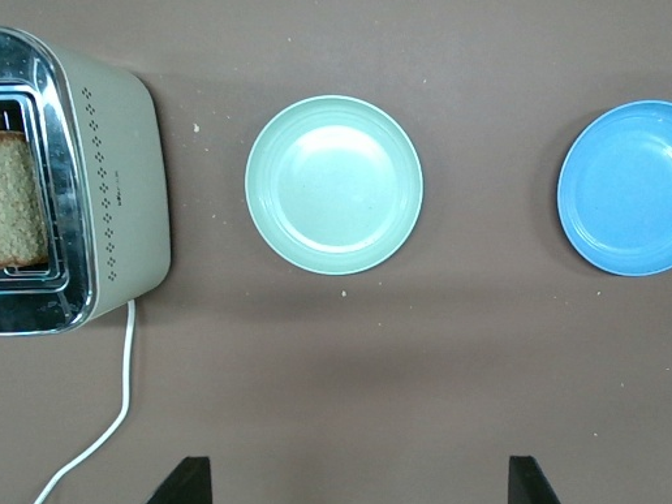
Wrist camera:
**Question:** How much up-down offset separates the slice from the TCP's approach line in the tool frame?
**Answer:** Up 0.085 meters

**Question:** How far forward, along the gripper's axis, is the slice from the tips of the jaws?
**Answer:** 0.242 meters

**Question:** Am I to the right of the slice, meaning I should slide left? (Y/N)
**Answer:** Y

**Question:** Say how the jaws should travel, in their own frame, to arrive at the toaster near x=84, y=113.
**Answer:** Left 0.248 meters; up 0.175 meters; forward 0.268 meters

